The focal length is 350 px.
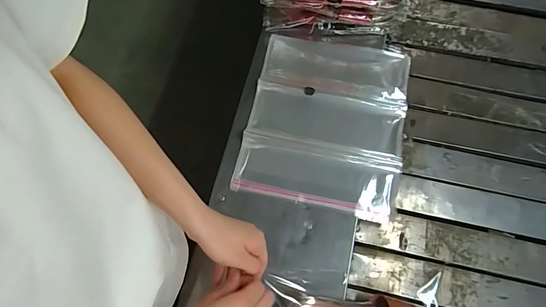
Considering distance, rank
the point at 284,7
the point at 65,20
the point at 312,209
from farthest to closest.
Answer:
1. the point at 284,7
2. the point at 312,209
3. the point at 65,20

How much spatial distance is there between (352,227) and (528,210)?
30.3 centimetres

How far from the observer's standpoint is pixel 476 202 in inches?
23.07

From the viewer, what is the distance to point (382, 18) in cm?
63.2

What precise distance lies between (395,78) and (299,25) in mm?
204

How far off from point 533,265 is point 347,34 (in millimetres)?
503

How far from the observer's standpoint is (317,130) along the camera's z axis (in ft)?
1.926

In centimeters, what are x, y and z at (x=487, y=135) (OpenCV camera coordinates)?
(38.5, -3.2, 62.8)

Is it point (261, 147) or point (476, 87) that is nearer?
point (261, 147)

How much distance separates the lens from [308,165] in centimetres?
57.7

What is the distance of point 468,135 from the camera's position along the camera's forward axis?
2.056 ft

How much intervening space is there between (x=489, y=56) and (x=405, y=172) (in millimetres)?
306

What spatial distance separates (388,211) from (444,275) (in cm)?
13.2

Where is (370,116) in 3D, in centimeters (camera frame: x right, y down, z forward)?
(16.6, -6.4, 59.8)

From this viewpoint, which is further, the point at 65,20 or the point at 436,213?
the point at 436,213

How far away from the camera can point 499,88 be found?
2.179ft

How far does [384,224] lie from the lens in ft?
1.875

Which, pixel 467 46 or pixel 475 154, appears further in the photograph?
pixel 467 46

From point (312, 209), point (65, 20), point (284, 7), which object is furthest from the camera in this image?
point (284, 7)

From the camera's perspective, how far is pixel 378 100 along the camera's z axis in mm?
610

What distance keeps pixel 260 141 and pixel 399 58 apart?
306 mm

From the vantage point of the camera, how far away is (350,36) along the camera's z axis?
0.675m

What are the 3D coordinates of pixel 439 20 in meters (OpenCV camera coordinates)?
(0.341, -0.273, 0.715)
